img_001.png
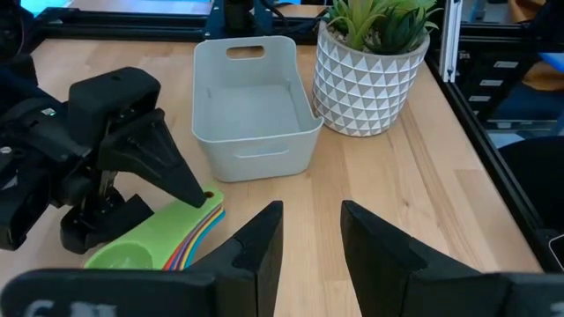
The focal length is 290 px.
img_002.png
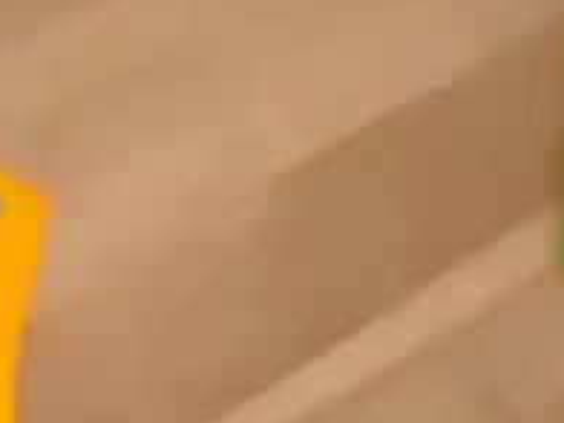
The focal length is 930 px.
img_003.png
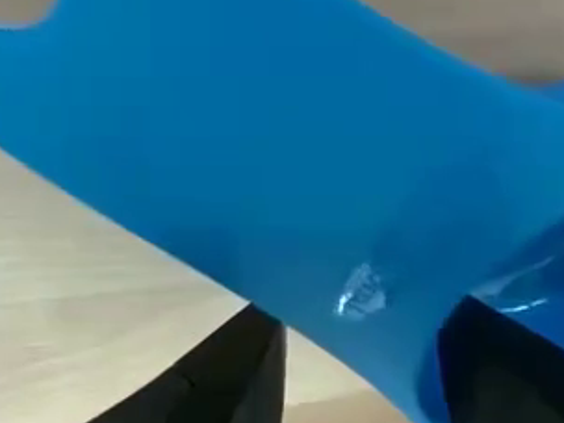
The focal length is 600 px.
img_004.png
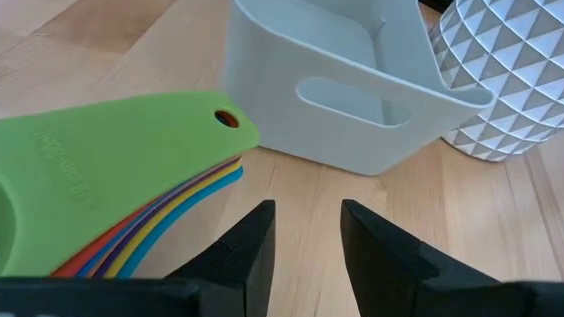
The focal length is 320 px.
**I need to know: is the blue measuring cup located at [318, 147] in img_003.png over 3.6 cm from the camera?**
yes

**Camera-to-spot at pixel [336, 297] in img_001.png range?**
approx. 26.8 cm

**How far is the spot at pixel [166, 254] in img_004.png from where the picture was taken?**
approx. 14.6 cm

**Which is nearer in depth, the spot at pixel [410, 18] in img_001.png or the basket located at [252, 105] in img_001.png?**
the spot at pixel [410, 18] in img_001.png

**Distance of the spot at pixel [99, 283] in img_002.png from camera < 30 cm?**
yes

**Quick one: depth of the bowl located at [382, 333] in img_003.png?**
approx. 8.1 cm

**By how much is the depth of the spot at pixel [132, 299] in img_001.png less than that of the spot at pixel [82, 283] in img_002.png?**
19.3 cm

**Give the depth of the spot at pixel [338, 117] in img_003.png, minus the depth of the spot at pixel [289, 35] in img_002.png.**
-21.8 cm

